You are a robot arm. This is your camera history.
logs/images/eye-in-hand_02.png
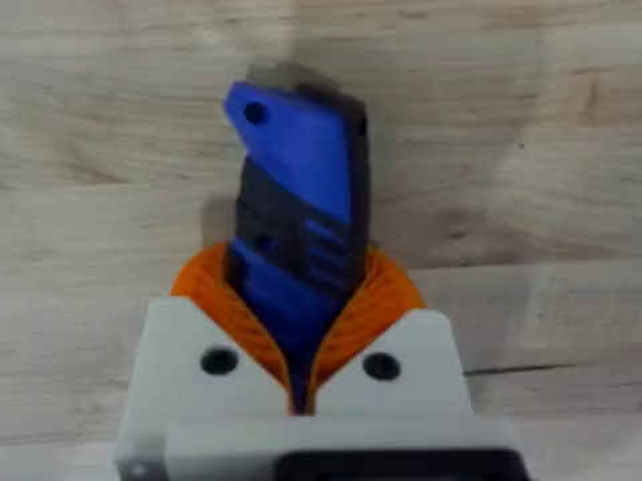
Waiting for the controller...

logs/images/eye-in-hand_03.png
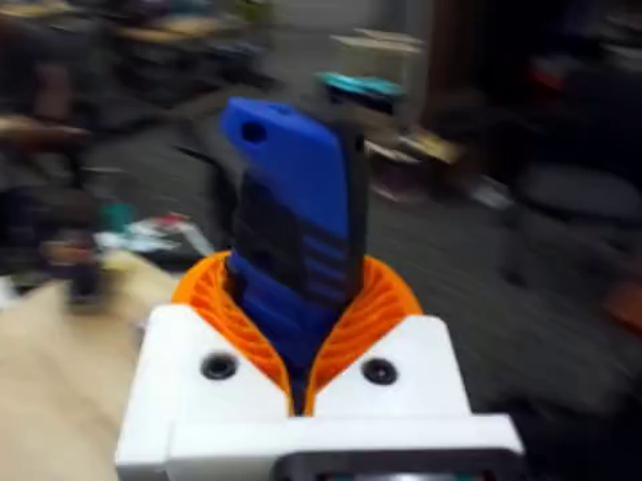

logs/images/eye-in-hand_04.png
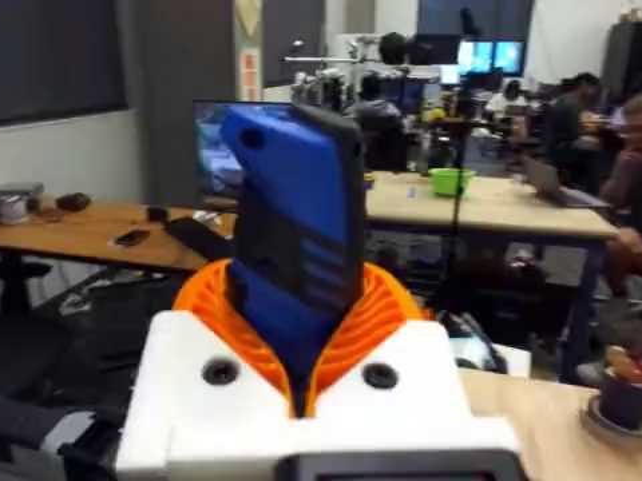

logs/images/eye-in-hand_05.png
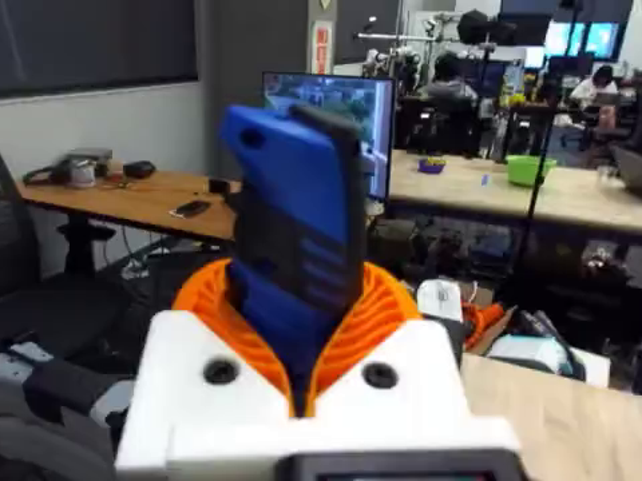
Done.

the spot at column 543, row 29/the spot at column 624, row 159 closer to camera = The spot at column 624, row 159
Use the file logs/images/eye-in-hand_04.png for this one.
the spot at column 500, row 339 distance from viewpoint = 93.5 in
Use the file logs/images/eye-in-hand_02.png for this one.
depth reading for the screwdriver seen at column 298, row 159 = 6.8 in
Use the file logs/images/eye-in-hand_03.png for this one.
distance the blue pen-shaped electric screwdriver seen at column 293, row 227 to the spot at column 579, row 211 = 97.4 in
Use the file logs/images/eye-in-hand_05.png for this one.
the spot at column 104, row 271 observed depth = 99.6 in
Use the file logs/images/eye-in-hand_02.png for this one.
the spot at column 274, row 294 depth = 7.2 in
